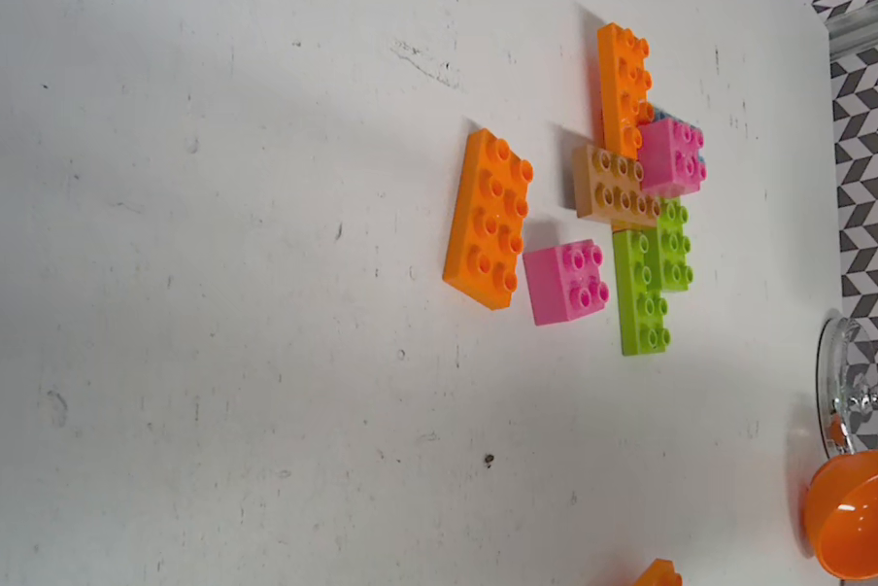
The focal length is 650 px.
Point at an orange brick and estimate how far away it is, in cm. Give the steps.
Position in the image: (495, 175)
Endpoints: (476, 300), (503, 141)
Span in pixels = √((503 - 476)² + (300 - 141)²) = 161 px
True span ≈ 6.6 cm
Distance = focal length × true span / span in pixels = 650 × 6.6 / 161 = 26.6 cm
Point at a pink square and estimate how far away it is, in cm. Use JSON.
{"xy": [560, 268], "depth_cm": 29.2}
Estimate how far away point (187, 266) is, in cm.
18.8
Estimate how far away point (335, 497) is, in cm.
22.0
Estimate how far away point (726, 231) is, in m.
0.48
